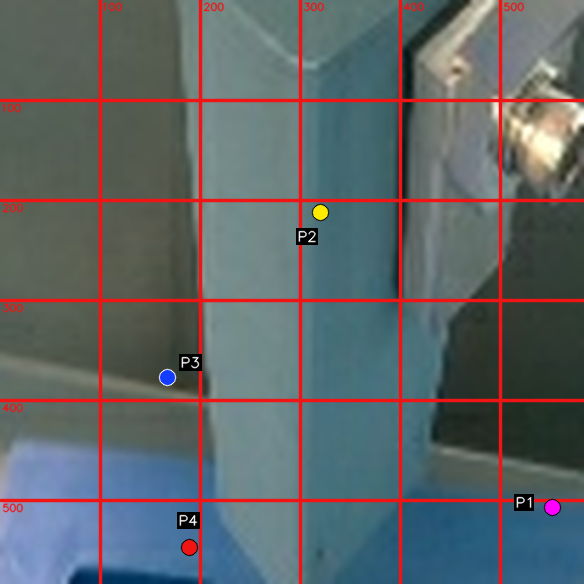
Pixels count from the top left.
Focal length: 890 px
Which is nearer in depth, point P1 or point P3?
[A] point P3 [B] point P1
[B] point P1

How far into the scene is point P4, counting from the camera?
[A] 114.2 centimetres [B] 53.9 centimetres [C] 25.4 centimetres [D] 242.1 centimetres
[C] 25.4 centimetres

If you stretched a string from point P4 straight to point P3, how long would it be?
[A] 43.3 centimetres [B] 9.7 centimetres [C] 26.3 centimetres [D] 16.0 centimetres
[B] 9.7 centimetres

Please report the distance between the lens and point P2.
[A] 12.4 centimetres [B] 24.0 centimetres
[A] 12.4 centimetres

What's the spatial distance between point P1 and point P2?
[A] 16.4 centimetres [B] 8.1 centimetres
[A] 16.4 centimetres

